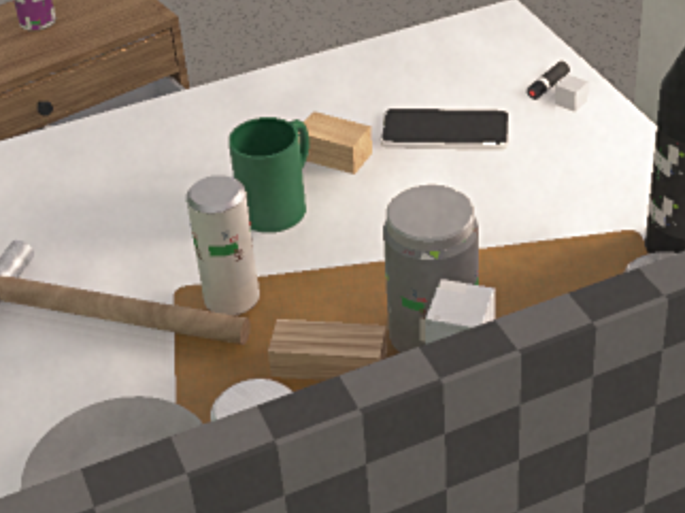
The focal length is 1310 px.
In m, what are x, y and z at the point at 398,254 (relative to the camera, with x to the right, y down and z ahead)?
(0.048, -0.002, 1.105)

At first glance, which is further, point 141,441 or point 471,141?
point 471,141

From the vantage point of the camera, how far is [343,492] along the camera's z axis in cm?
46.5

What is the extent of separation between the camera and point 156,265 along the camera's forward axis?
131.3 cm

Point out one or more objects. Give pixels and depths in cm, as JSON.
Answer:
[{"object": "block", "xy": [324, 348], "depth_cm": 116.2}, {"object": "phone", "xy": [445, 128], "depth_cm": 144.2}, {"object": "hammer", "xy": [86, 303], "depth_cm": 124.2}]

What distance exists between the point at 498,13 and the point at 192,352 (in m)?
0.668

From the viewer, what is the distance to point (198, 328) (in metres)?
1.211

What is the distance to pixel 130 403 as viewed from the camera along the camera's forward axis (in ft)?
3.782

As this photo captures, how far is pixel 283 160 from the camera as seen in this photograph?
4.220 feet

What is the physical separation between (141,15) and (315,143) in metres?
1.094

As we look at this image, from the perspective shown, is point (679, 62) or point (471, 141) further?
point (471, 141)

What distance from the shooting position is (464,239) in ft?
3.607

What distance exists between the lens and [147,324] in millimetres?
1228

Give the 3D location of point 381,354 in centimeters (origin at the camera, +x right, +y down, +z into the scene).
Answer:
(3.5, 8.6, 116.2)

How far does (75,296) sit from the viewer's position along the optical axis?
1.246 metres

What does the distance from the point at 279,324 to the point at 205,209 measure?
0.409 ft

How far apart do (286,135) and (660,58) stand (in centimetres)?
68.1
